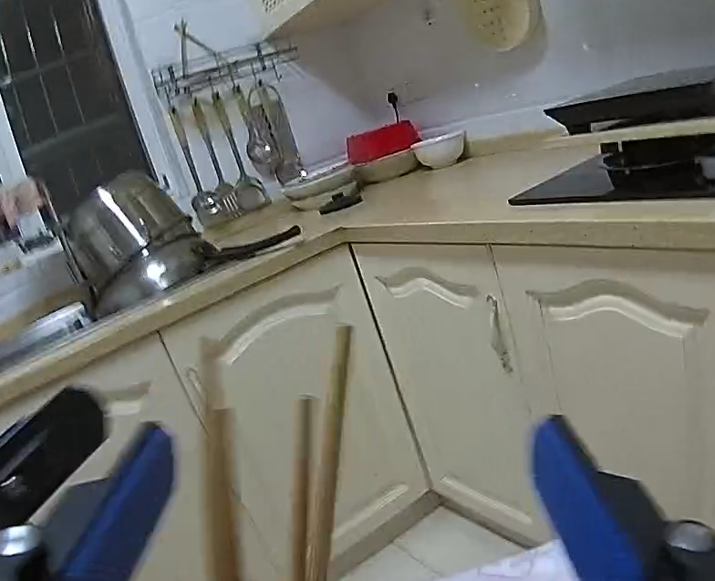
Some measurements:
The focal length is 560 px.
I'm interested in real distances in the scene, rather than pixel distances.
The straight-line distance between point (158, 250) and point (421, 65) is 0.95m.
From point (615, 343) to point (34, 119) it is 1.56m.
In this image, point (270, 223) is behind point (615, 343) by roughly 0.79m.
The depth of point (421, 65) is 1.58m.
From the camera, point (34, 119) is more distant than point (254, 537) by 0.26m.
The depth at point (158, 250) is 1.17m.
